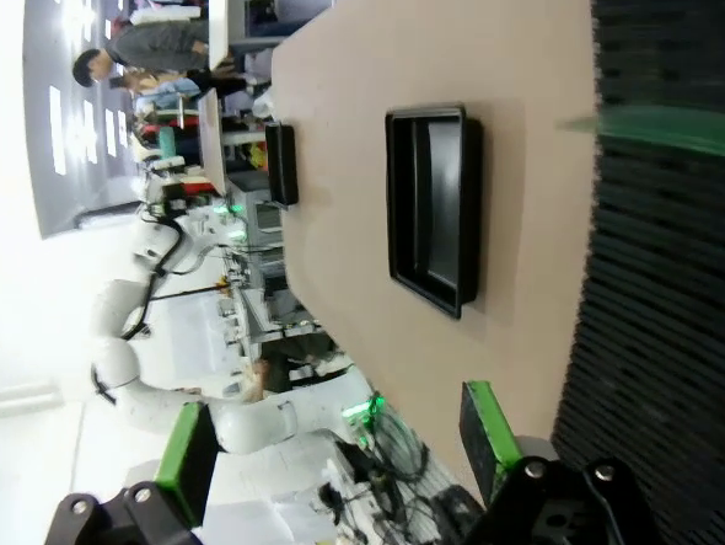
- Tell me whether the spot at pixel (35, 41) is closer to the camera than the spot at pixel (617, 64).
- No
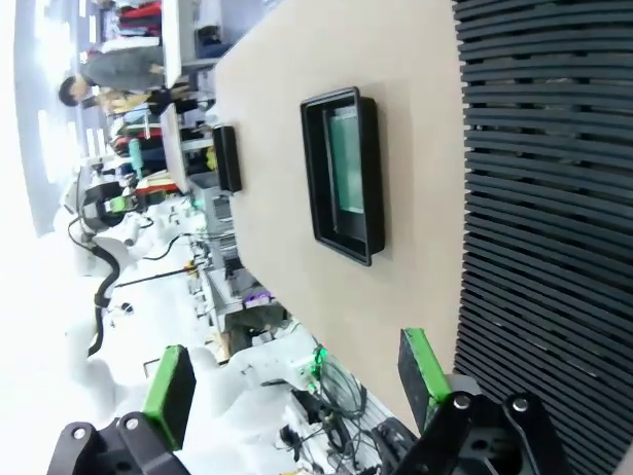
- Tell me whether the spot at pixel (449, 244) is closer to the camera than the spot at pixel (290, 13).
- Yes
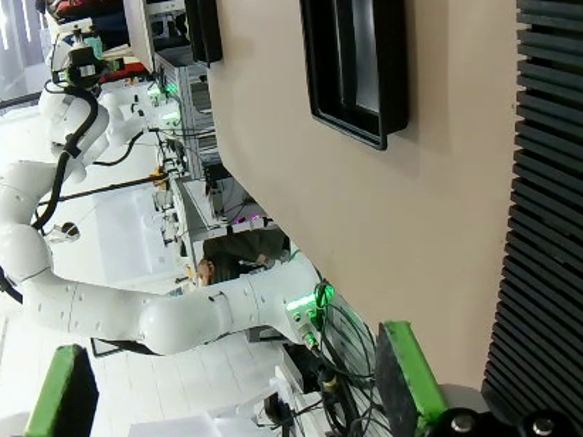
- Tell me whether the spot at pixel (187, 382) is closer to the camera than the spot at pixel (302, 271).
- No
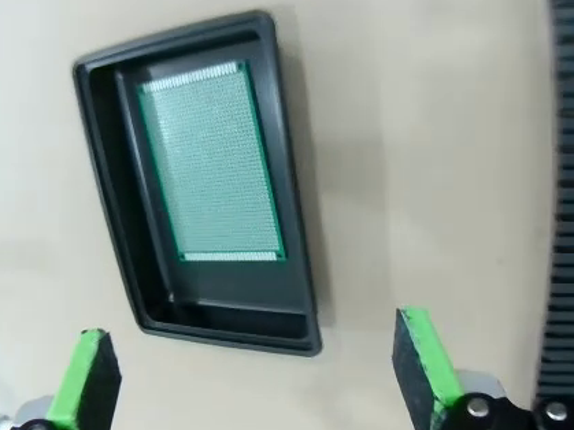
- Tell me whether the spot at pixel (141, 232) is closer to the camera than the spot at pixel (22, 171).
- Yes
